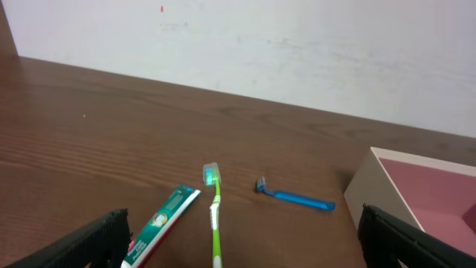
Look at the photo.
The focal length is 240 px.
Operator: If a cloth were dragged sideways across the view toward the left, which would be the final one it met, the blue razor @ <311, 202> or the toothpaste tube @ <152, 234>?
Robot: the toothpaste tube
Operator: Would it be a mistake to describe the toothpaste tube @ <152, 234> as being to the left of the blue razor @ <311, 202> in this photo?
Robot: no
